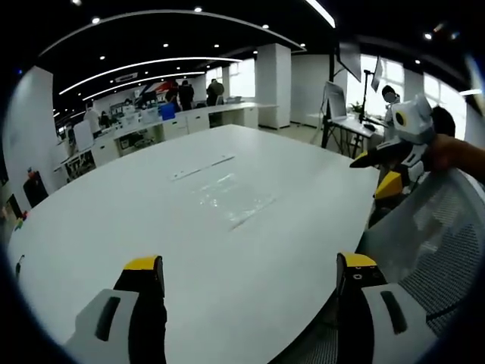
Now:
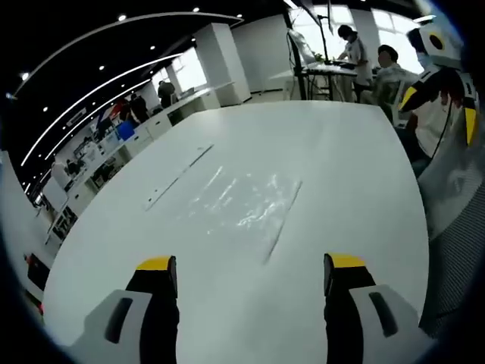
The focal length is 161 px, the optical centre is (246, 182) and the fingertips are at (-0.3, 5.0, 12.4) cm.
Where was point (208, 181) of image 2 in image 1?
[218, 179]
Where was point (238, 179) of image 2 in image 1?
[239, 185]
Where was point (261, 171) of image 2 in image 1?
[257, 185]
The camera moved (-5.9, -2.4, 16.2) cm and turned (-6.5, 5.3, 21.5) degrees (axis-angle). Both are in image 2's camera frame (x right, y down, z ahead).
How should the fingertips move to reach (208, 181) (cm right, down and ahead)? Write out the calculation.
Match in image 1: (218, 179)
Lens distortion: small
Corrected for the turn = (218, 179) rotated by (6.5, -5.3, -21.5) degrees = (200, 174)
Disparity in x = 200 − 208 = -8 px, too small to triangulate
Depth by eye ≈ 37.2 cm
Right of the camera ≈ -9.2 cm
Down from the camera ≈ -0.2 cm
From the fingertips = (right, down, depth) − fingertips = (-9.2, -0.2, 37.2) − (-0.3, 5.0, 12.4) = (-8.9, -5.2, 24.8) cm
Between the fingers? no
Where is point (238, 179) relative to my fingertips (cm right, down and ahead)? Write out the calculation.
Match in image 1: (239, 185)
Lens distortion: small
Corrected for the turn = (239, 185) rotated by (6.5, -5.3, -21.5) degrees = (222, 172)
Disparity in x = 222 − 238 = -16 px
Pixels from centre = 222 − 246 = -24 px
Depth = (focal length × move right − pixels from centre × move ahead) / disparity = (161 × (-5.9) − (-24) × 16.2) / (-16) = (-949.9 − (-388.8)) / (-16) = -561.1 / (-16) = 35.1 cm
Right of the camera ≈ -1.9 cm
Down from the camera ≈ -0.7 cm
From the fingertips = (right, down, depth) − fingertips = (-1.9, -0.7, 35.1) − (-0.3, 5.0, 12.4) = (-1.6, -5.7, 22.7) cm
Between the fingers? no
